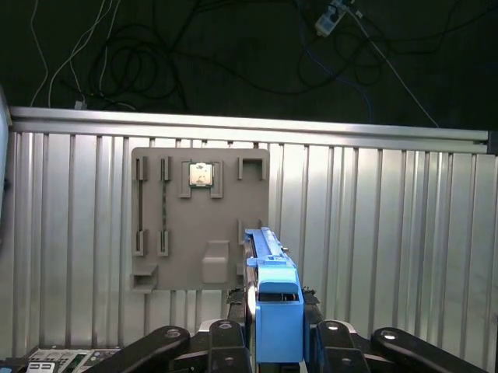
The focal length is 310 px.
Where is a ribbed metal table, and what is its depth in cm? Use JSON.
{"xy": [373, 234], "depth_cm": 49.6}
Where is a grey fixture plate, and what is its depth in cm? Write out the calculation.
Pixel: (198, 225)
Opposite edges: (196, 290), (198, 148)
Size in pixels = sqrt((198 - 196)^2 + (290 - 148)^2) = 142 px
Real size ≈ 21.8 cm
Distance from the camera = focal length * real size / size in pixels = 310 * 21.8 / 142 = 47.6 cm
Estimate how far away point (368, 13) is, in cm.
131.3
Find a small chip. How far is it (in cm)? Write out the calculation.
Pixel: (201, 175)
Opposite edges: (201, 162), (201, 186)
Size in pixels = 186 - 162 = 24 px
Real size ≈ 3.6 cm
Distance from the camera = focal length * real size / size in pixels = 310 * 3.6 / 24 = 46.5 cm
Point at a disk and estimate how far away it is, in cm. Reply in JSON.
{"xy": [268, 257], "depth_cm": 16.5}
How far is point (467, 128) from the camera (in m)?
1.36
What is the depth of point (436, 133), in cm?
49.3
